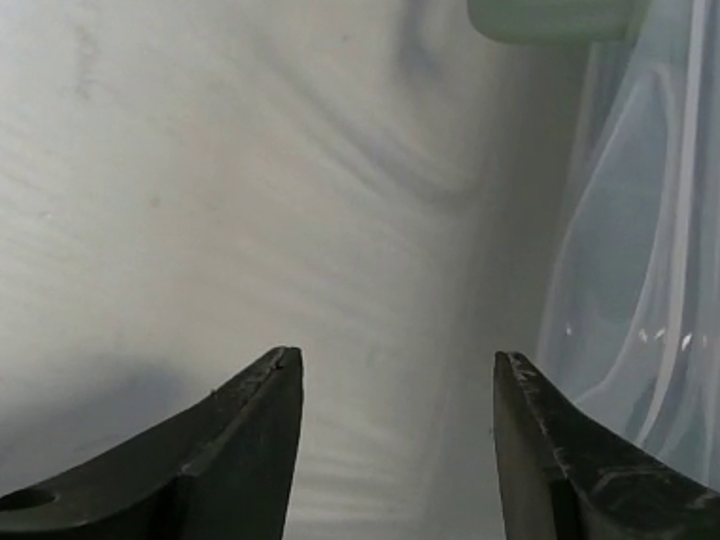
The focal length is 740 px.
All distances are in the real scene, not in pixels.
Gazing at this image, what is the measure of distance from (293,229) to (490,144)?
0.113 meters

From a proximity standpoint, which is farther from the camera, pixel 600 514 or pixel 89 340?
pixel 89 340

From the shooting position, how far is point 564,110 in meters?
0.336

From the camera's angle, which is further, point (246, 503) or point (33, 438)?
point (33, 438)

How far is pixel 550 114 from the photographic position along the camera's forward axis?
32.6cm

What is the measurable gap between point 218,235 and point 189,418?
8.3cm

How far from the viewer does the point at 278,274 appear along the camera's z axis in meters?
0.201

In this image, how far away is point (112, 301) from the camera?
16.3cm

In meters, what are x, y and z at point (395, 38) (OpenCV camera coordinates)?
(0.012, -0.074, 0.237)

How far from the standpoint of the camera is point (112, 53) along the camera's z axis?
0.161 metres

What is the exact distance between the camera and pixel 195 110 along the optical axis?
178 millimetres

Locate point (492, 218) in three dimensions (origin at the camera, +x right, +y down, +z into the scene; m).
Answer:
(0.052, -0.020, 0.290)

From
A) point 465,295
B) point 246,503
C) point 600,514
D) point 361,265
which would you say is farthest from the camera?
point 465,295

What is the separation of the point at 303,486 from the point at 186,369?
0.056 meters

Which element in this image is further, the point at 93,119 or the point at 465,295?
the point at 465,295

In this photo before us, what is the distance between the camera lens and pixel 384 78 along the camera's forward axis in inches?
9.18

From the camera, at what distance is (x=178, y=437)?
0.099 metres

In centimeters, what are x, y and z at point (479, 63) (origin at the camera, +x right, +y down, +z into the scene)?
(4.5, -7.8, 27.7)

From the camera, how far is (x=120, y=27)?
0.162m

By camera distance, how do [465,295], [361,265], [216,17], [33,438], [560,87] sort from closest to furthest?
[33,438], [216,17], [361,265], [465,295], [560,87]

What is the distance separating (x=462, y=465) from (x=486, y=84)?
14.6cm

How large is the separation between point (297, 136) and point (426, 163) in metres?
0.062
